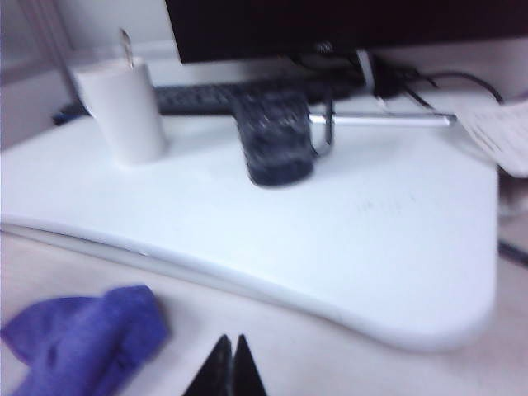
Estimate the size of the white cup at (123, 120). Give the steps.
Physical size: about 14.5 cm
Edge pixels: (108, 61), (134, 163)
Apparent size = sqrt((134 - 108)^2 + (163 - 61)^2) = 105 px
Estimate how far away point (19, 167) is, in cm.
55.8
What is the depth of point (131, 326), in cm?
28.3
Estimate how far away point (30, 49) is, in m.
0.873
